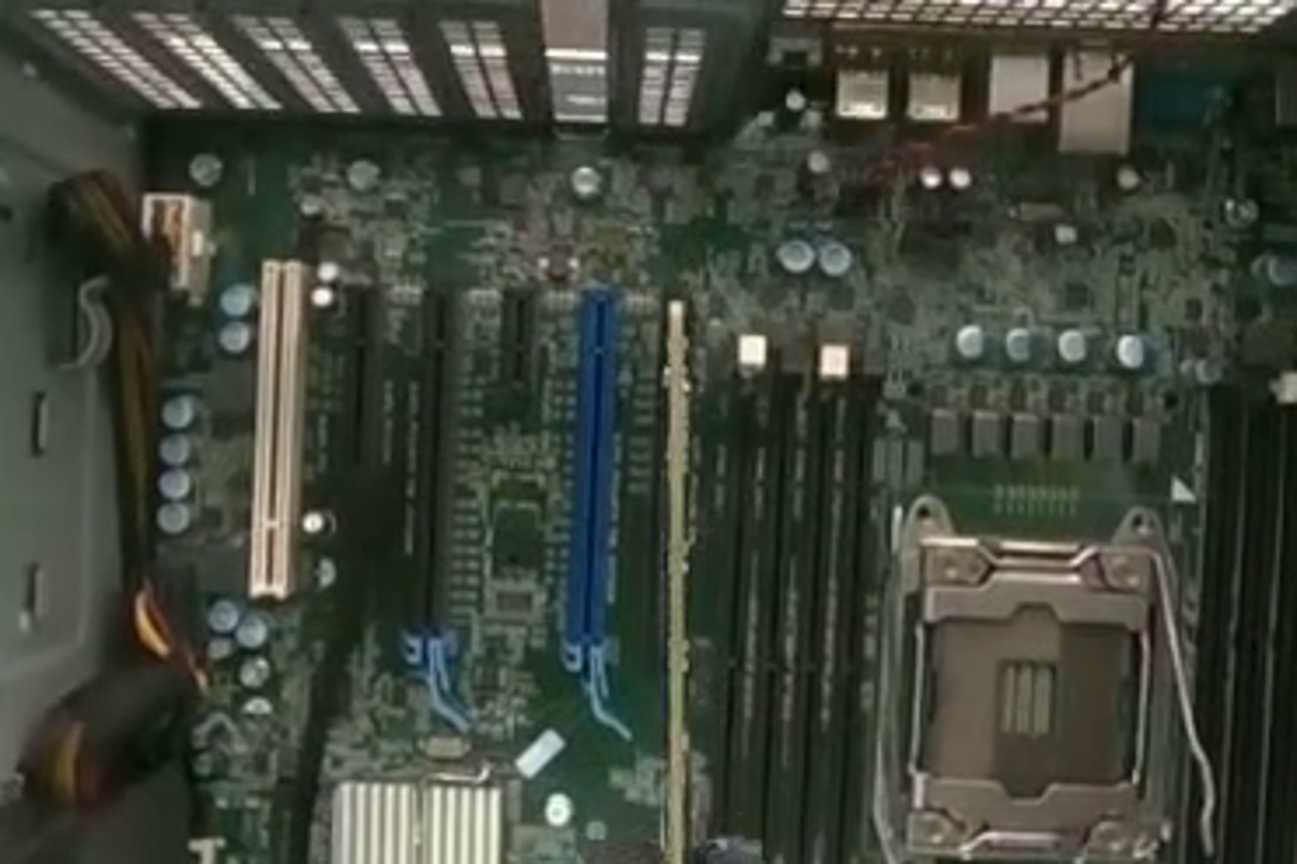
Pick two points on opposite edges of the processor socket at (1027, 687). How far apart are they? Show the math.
Physical size ≈ 8.4 cm
Edges: (1020, 863), (1033, 542)
Size in the image = √((1033 - 1020)² + (863 - 542)²) = 321 px
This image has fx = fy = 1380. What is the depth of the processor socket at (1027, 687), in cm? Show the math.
Distance = focal length · physical size / size in the image = 1380 · 8.4 / 321 = 36.1 cm
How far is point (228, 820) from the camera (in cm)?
36.9
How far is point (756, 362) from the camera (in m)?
0.344
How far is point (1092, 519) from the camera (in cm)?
36.1
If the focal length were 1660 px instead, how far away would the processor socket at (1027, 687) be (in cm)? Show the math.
Distance = focal length · physical size / size in the image = 1660 · 8.4 / 321 = 43.4 cm
